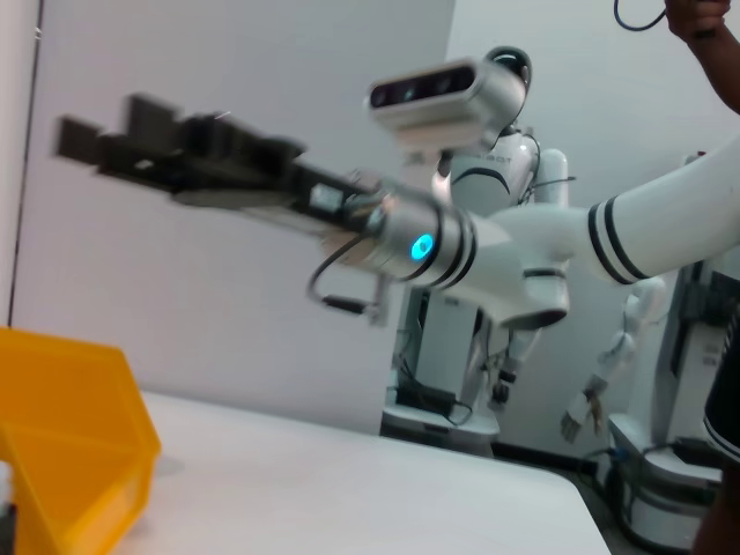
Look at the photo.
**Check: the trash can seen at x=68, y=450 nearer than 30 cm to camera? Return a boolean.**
False

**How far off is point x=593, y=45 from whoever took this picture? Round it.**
Estimated at 256 cm.

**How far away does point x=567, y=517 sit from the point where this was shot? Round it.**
Approximately 61 cm.

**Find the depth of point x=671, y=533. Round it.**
Roughly 234 cm.

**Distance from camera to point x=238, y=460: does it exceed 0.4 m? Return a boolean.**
True

